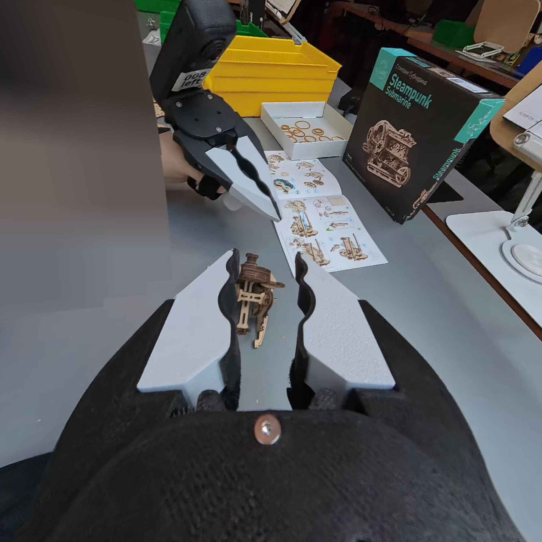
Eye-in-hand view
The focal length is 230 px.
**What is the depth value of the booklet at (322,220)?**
35.5 centimeters

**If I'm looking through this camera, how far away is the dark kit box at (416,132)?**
30.7 centimeters

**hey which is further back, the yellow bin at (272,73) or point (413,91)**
the yellow bin at (272,73)

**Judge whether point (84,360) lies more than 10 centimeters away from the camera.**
yes

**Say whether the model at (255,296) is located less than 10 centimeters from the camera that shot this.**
no

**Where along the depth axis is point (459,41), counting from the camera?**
156.6 centimeters

